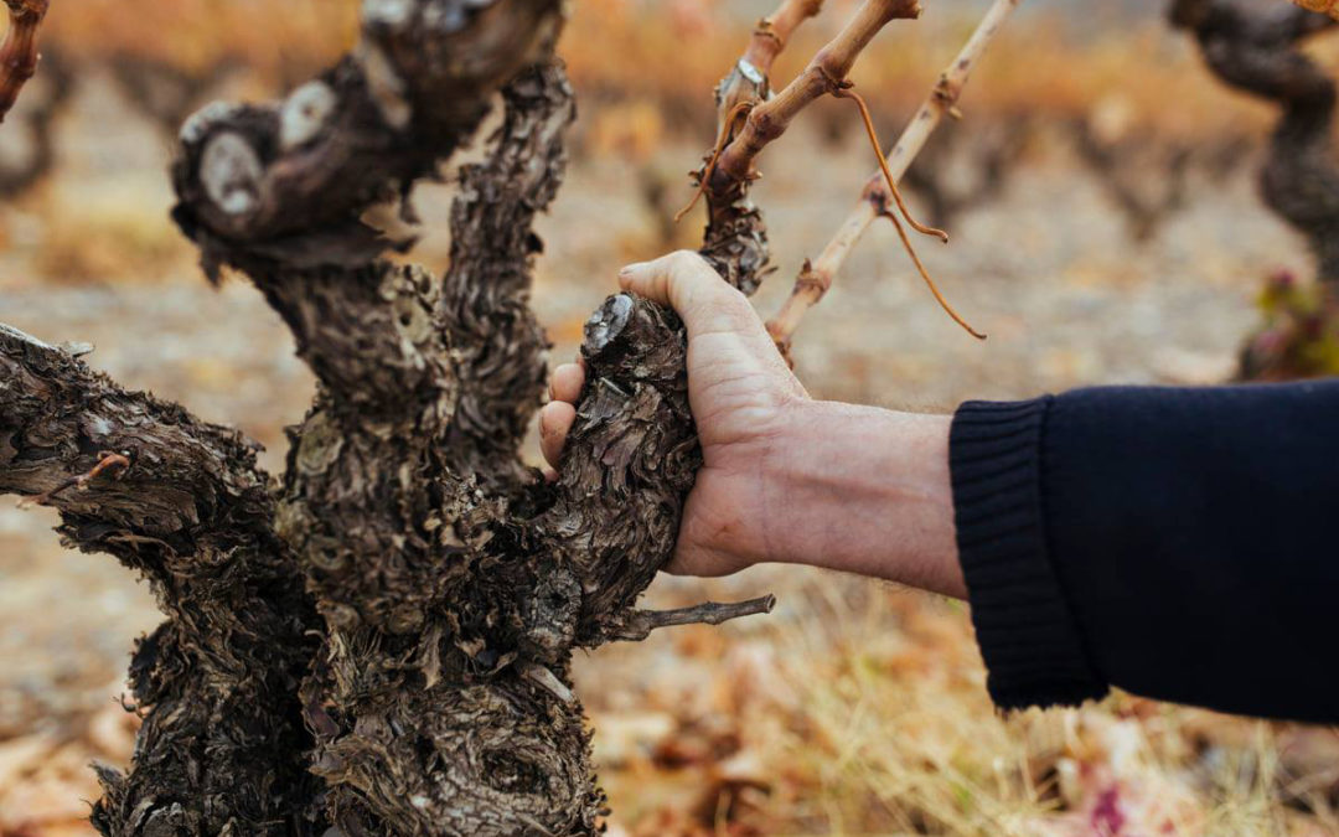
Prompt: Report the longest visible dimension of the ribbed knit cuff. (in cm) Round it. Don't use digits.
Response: Ten centimetres.

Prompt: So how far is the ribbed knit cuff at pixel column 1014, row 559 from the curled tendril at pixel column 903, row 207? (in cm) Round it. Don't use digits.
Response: Fourteen centimetres.

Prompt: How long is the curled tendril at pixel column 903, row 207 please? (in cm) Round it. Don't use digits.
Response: Eleven centimetres.

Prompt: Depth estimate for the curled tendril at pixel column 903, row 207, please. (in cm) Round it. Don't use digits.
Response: Fifty-two centimetres.

